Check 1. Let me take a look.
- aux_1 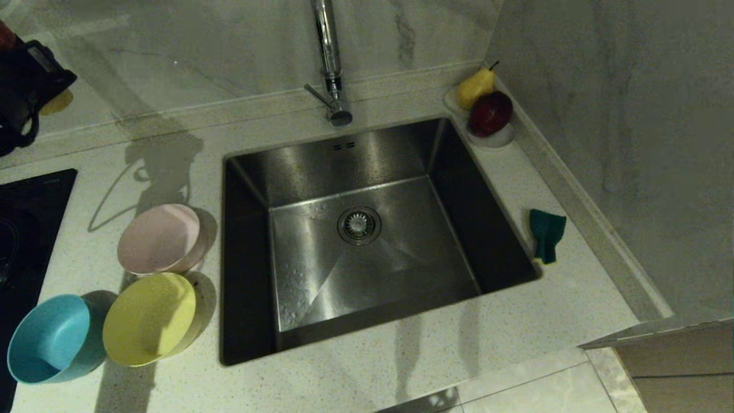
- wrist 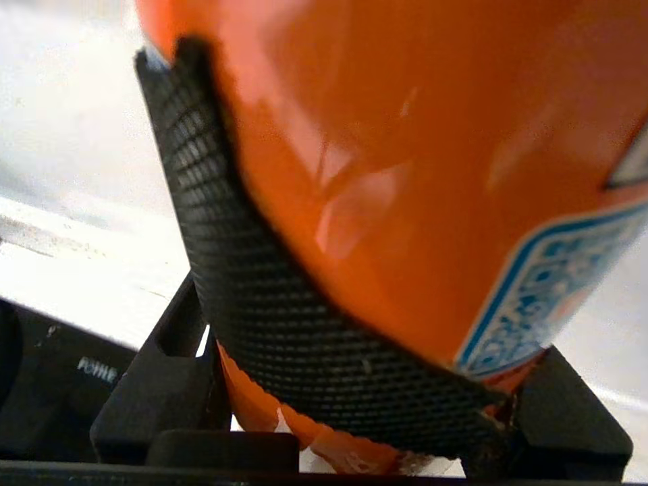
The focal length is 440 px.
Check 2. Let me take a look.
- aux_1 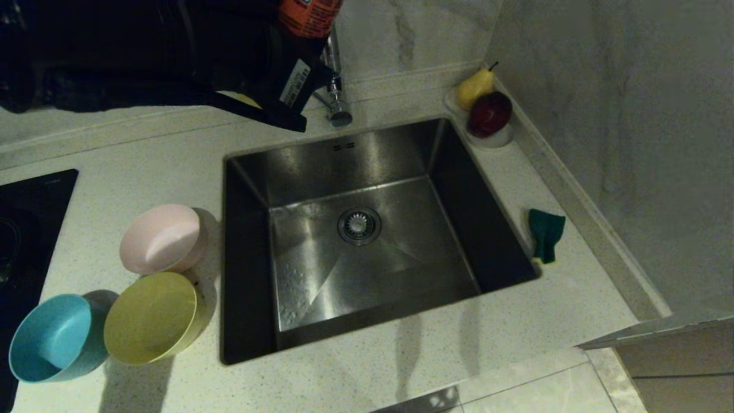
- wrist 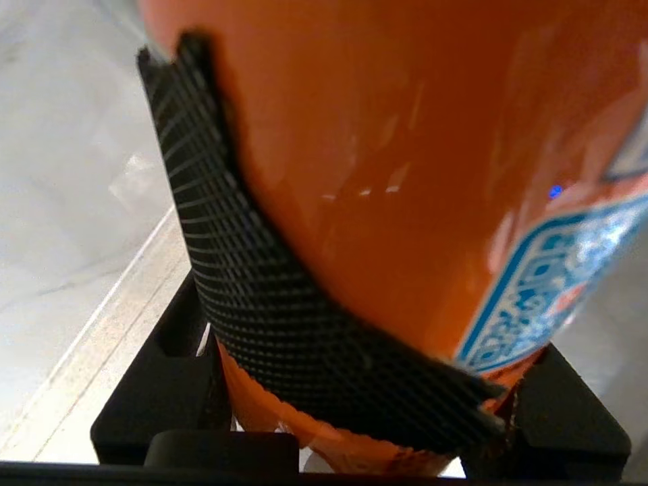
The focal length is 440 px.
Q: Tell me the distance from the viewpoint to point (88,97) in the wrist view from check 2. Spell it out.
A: fourteen inches
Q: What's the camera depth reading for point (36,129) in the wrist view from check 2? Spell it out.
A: thirteen inches
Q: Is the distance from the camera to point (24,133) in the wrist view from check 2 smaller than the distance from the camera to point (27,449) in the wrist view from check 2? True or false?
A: true
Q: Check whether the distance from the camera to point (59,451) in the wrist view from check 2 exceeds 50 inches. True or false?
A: false
